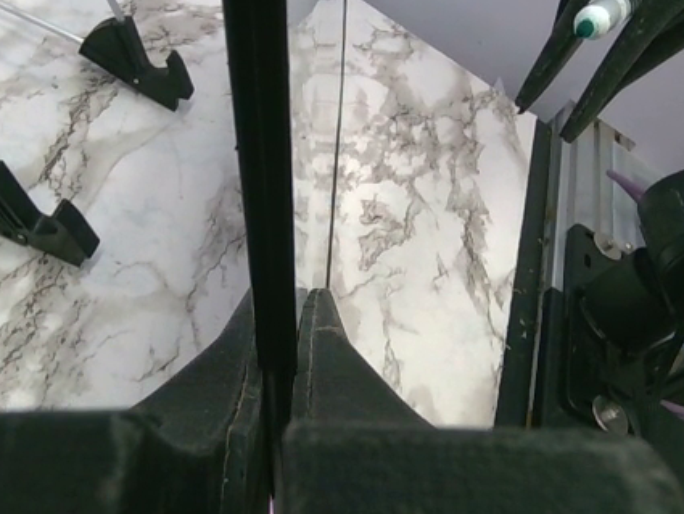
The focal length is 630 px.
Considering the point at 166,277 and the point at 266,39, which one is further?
the point at 166,277

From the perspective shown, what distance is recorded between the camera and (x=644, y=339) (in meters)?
0.462

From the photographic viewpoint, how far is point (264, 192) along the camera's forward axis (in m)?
0.075

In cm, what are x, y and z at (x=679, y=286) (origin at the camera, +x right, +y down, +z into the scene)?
(21.7, 1.8, 41.3)

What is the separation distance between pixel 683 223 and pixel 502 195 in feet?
0.539

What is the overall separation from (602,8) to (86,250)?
25.6 cm

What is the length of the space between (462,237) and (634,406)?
0.170 meters

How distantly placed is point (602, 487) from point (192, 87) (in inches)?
16.61

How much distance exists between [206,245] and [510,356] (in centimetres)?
22.2

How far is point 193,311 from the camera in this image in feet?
1.114

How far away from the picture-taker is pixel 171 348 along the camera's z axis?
32.1 centimetres

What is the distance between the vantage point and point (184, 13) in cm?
48.4

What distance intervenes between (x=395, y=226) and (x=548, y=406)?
159 mm

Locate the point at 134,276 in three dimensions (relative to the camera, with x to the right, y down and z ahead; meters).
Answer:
(-0.111, 0.010, 0.334)

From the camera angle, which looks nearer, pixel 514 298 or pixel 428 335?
pixel 428 335

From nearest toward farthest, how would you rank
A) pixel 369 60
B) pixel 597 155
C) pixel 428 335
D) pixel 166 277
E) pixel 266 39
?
1. pixel 266 39
2. pixel 166 277
3. pixel 428 335
4. pixel 369 60
5. pixel 597 155

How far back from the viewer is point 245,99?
6.7 centimetres

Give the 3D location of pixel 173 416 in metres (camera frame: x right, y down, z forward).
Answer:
(-0.020, 0.019, 0.075)

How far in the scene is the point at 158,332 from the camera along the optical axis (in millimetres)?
323

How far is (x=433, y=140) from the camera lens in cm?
54.8

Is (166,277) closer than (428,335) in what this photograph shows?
Yes

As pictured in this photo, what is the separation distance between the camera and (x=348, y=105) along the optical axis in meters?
0.518

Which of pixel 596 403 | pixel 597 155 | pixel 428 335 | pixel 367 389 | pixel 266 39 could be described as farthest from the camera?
pixel 597 155
